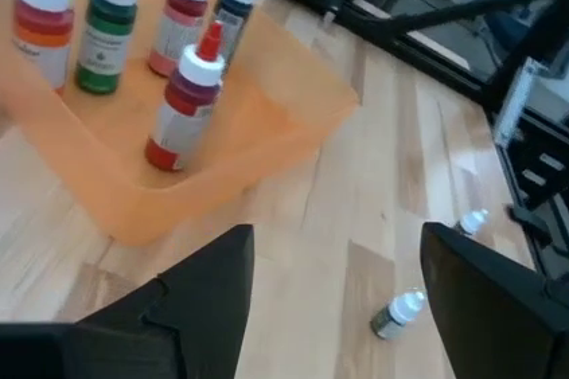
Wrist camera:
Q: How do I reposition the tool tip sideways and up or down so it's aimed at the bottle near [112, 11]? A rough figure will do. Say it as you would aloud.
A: fourteen centimetres left / six centimetres up
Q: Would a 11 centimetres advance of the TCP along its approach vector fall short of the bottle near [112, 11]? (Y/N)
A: Y
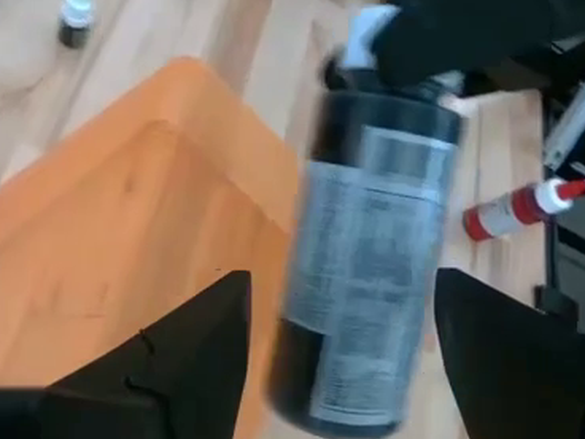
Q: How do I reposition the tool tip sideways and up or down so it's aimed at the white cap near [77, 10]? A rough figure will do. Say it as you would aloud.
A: sixteen centimetres left / six centimetres up
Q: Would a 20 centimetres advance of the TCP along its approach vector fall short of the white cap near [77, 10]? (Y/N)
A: Y
